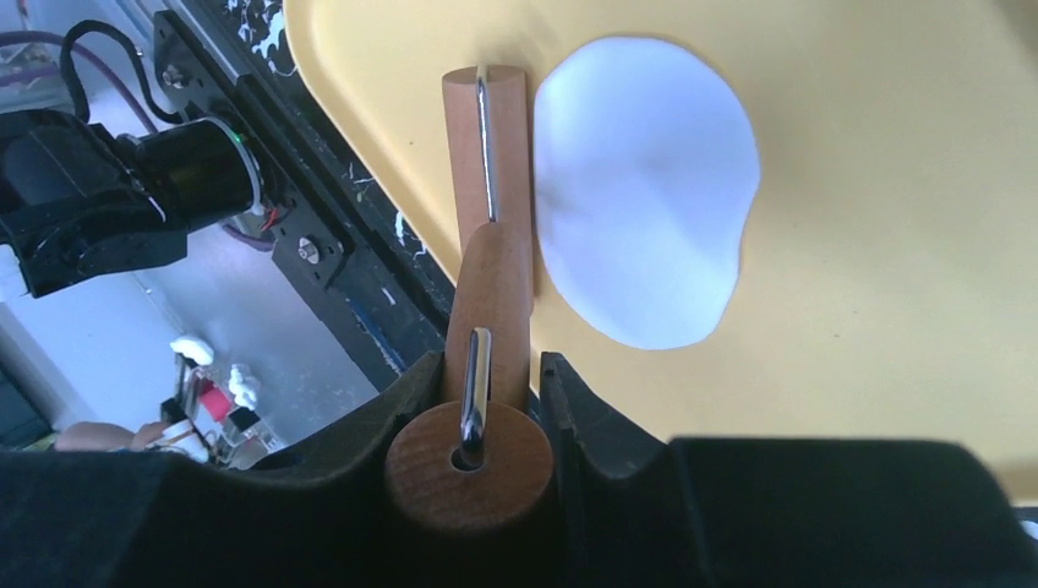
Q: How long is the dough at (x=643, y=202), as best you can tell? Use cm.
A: 11.8 centimetres.
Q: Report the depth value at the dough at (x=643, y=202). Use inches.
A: Depth: 7.4 inches.
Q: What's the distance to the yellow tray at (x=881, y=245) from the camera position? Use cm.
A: Depth: 15.2 centimetres.
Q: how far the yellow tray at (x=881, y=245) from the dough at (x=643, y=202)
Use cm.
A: Somewhere around 7.4 centimetres.
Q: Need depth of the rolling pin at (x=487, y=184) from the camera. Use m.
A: About 0.201 metres.
